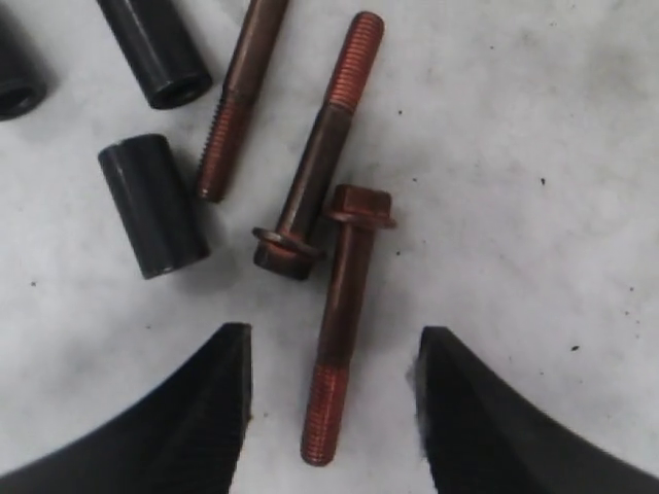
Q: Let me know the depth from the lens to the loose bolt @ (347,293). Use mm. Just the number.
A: 130
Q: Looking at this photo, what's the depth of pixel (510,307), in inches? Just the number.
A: 5.6
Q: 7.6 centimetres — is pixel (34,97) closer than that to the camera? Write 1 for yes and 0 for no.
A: 0
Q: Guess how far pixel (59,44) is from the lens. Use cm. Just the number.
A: 13.6
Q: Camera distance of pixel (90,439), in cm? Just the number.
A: 7.0
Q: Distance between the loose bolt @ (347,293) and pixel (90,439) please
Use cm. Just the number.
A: 7.1
